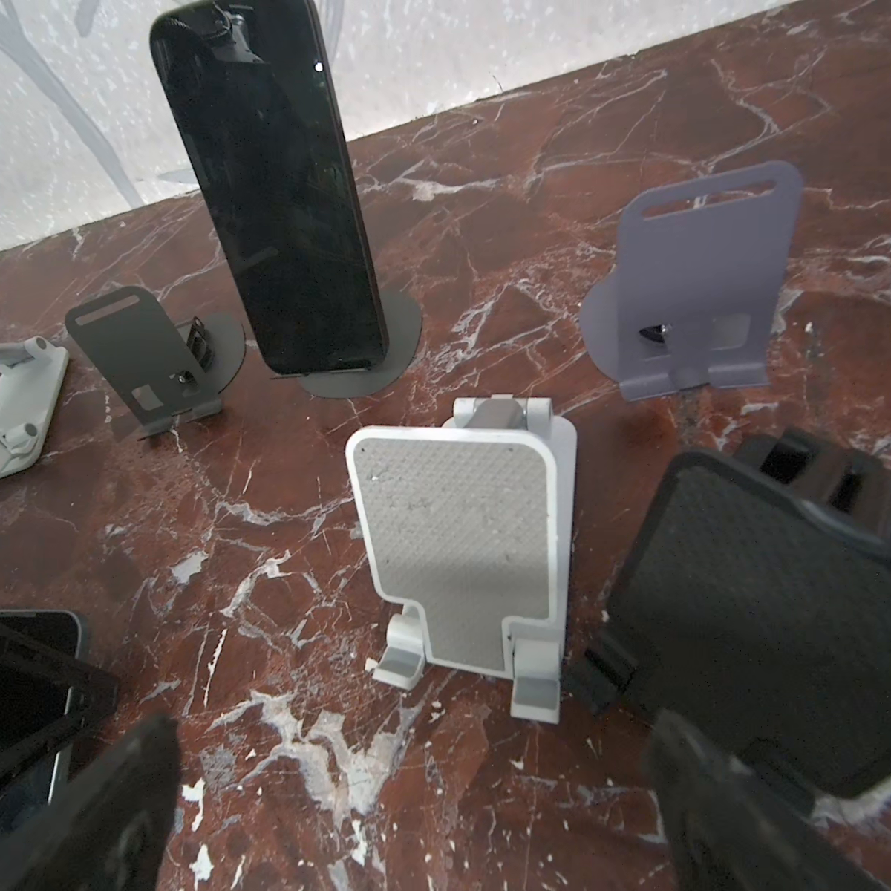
(1) If the hand keeps moving straight where it points, how far until the fingertips are level with the round stand at 338,384? Tell me briefly.
Solution: Approximately 224 mm.
(2) Determine how far the end effector tips are from the black stand at 165,366. Tell me briefly.
Solution: 276 mm away.
(3) how far till the fingertips are even with the white stand at 462,490
Tell me briefly.
Solution: Close to 69 mm.
(4) Checking alignment with the round stand at 338,384: does the arm go left or right? Tell me briefly.
Solution: That's left.
(5) What is the two-direction offset between the gripper axis and the black phone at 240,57? Tell me briefly.
Solution: 61 mm left and 127 mm up.
